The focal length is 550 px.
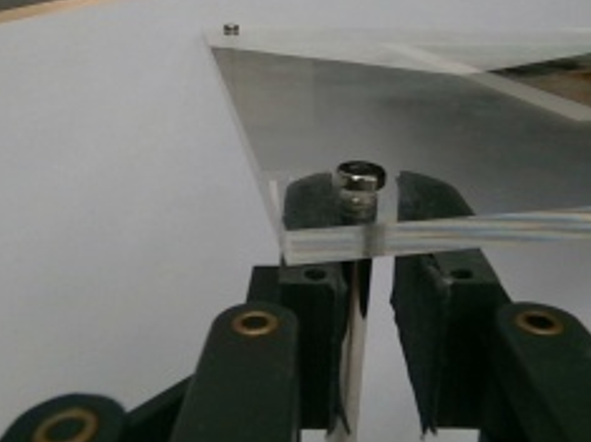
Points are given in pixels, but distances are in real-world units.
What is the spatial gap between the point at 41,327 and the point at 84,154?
80mm

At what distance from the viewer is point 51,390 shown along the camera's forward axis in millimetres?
144

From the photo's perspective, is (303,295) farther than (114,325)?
No

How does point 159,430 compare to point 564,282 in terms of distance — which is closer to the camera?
point 159,430

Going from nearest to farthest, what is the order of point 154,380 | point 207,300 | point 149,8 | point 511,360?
point 511,360 < point 154,380 < point 207,300 < point 149,8

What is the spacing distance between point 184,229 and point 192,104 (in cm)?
7.9

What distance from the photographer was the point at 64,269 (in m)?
0.173

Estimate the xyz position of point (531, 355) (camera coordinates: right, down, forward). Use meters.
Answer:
(0.027, 0.016, 0.063)

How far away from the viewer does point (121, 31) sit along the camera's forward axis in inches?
11.33

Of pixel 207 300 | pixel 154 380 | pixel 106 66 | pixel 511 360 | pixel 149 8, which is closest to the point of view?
pixel 511 360

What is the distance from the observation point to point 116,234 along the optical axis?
0.607 ft

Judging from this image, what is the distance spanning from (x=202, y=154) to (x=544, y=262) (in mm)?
135

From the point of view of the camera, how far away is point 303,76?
0.868 ft

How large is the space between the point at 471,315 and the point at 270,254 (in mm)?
112

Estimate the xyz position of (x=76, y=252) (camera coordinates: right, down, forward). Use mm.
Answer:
(-70, 10, 178)

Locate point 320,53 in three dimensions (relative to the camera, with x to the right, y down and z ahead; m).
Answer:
(0.014, -0.090, 0.290)

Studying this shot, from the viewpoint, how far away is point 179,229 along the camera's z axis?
188 millimetres

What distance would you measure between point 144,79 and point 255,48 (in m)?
0.062

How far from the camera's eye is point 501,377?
6.8 cm

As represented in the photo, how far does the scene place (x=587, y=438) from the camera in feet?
0.167

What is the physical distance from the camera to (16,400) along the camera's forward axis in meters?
0.142

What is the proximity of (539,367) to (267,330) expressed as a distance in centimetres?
3.2

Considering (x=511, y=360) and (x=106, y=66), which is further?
(x=106, y=66)
